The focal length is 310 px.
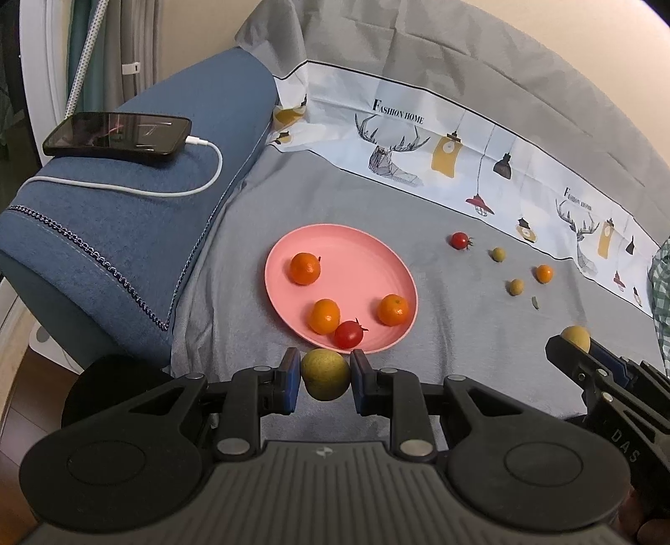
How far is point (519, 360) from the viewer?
40.7cm

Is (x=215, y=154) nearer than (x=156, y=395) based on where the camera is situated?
No

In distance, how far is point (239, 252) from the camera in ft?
1.256

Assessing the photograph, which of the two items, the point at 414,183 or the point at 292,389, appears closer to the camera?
the point at 292,389

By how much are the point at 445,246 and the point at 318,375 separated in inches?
18.37

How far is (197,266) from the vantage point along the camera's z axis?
0.345m

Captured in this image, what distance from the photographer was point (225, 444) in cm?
6.1

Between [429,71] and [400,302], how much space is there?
21.71 inches

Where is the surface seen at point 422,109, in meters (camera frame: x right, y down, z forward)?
(0.220, -0.392, 0.616)

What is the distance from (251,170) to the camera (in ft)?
1.688

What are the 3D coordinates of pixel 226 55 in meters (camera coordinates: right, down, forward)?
(-0.210, -0.469, 0.500)

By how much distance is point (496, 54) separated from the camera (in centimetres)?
51.1

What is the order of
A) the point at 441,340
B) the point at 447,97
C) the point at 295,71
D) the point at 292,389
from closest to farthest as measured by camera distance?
the point at 292,389 → the point at 441,340 → the point at 295,71 → the point at 447,97

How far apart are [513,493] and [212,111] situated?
17.78 inches

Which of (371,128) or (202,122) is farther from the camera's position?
(371,128)

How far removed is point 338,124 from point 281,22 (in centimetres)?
28.7

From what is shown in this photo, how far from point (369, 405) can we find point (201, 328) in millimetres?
254

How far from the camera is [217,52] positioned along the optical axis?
72.6cm

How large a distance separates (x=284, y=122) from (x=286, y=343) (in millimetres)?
506

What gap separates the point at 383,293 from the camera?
1.360ft

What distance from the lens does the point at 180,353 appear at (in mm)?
280

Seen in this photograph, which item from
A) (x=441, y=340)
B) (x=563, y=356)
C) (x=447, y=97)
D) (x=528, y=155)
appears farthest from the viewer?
(x=528, y=155)

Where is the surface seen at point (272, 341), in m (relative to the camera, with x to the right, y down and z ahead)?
(-0.060, 0.067, 0.335)
